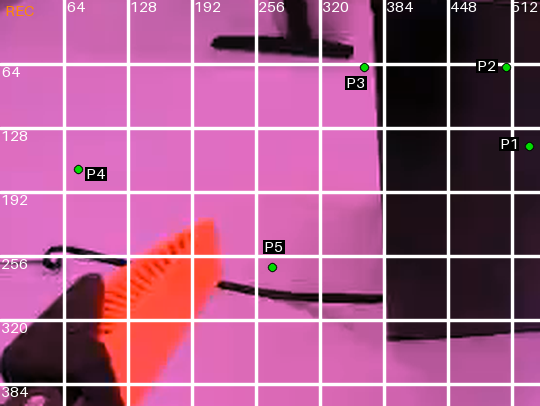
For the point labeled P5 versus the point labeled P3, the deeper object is the point labeled P3.
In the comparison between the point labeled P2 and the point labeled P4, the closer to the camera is the point labeled P2.
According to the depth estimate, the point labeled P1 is 0.56 metres from the camera.
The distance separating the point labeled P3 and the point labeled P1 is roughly 1.22 metres.
